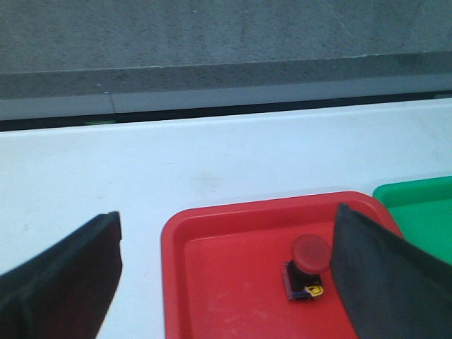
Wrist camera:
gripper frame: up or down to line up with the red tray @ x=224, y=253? down
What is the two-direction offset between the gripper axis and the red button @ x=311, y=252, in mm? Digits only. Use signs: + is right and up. (+79, -120)
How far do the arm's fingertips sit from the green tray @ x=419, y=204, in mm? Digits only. 420
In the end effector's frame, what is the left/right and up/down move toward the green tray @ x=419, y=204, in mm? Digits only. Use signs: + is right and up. (+254, -146)
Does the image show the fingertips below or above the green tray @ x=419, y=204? Below
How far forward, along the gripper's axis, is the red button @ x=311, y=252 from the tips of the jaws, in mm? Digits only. 165
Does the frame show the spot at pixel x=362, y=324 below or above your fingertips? Below
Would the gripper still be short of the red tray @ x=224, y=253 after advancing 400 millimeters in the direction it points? No
